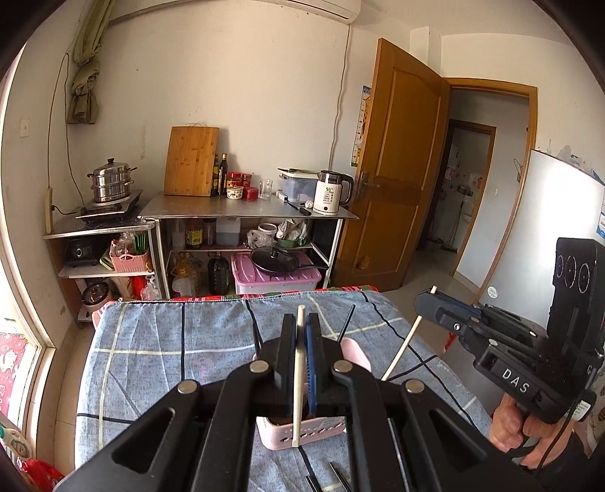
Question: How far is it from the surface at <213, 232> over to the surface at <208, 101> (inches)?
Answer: 34.3

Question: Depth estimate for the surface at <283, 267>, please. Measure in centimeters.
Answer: 137.4

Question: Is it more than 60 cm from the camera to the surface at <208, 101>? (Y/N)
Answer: Y.

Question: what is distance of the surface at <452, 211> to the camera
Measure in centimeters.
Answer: 323.5

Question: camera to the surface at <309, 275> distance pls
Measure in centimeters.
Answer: 145.8

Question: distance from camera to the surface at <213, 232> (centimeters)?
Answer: 143.7

